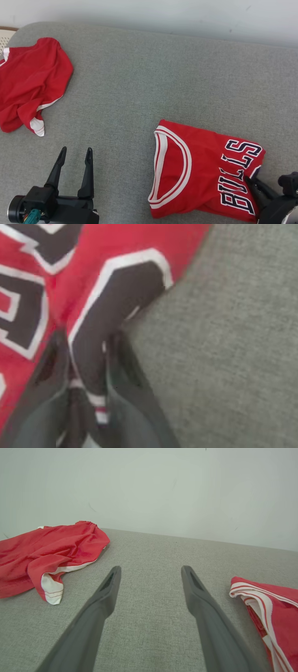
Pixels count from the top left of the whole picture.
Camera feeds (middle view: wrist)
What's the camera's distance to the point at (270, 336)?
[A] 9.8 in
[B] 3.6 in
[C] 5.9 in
B

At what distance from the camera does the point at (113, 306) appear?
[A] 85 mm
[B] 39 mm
A

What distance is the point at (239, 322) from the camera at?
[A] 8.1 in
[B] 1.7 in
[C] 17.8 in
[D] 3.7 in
D

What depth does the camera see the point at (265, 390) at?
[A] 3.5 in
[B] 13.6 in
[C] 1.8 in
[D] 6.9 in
A

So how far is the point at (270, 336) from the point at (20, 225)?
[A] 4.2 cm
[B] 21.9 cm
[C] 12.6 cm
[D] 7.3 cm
D

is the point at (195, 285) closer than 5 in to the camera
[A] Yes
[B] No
A

